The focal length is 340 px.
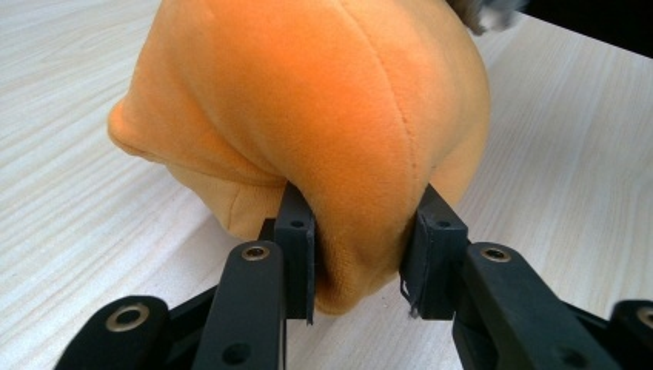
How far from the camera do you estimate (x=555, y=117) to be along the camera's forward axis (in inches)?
9.30

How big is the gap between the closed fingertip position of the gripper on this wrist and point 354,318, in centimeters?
5.6

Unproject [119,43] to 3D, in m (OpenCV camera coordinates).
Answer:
(-0.155, -0.106, 0.248)

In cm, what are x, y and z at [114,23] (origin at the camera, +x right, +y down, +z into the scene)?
(-16.9, -12.9, 26.5)

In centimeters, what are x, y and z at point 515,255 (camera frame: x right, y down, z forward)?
(3.9, 1.4, 6.9)

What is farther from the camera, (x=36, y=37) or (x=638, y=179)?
(x=36, y=37)

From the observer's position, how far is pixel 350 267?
84 millimetres

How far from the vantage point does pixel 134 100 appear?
9.9 centimetres

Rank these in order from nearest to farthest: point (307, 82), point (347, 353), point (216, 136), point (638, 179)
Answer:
point (307, 82)
point (216, 136)
point (347, 353)
point (638, 179)

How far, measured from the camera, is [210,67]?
78mm

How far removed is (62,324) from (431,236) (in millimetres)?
146

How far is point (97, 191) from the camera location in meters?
0.169

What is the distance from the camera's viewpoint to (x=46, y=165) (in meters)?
0.176

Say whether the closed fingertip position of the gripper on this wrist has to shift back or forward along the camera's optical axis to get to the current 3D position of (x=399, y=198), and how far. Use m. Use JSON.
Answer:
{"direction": "back", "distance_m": 0.036}

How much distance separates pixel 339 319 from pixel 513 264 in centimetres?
9.0

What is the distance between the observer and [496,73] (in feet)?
0.873

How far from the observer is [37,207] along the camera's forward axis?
0.161 meters

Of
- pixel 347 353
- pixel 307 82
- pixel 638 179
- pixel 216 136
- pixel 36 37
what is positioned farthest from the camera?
pixel 36 37

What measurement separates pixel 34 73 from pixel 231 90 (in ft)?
0.753

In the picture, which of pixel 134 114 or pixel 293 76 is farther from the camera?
pixel 134 114

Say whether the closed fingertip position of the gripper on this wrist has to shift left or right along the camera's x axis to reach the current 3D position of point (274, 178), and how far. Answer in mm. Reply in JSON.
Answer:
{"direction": "left", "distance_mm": 25}

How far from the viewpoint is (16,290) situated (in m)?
0.137

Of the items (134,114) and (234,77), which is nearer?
(234,77)

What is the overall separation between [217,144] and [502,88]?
238mm

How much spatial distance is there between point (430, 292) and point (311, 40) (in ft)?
0.202

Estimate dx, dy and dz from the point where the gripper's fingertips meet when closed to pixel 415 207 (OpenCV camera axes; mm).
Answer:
(12, -2, -31)

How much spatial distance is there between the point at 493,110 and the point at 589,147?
6.4 cm
